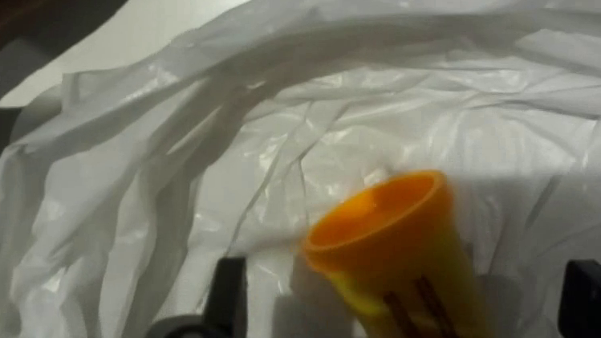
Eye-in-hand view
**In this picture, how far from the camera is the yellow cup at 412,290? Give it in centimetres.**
16.9

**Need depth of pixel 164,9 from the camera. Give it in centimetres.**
21.9

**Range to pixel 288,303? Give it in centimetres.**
22.0

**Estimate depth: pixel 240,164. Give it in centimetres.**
21.5

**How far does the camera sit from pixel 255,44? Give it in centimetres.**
16.3

